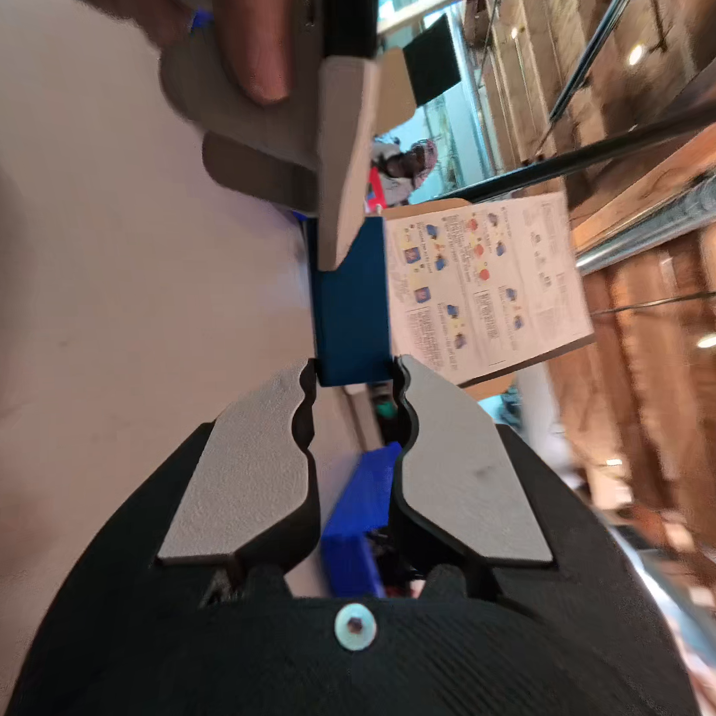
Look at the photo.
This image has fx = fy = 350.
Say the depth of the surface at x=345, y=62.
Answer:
About 3.9in
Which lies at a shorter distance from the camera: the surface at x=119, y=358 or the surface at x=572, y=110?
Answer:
The surface at x=119, y=358
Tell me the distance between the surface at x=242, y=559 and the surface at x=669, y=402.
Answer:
About 206.7in
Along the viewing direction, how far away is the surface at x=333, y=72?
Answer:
About 3.9in
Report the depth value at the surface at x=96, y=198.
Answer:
About 8.1in
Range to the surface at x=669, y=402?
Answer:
About 155.5in
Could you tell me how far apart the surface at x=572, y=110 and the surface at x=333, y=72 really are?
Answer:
About 255.3in
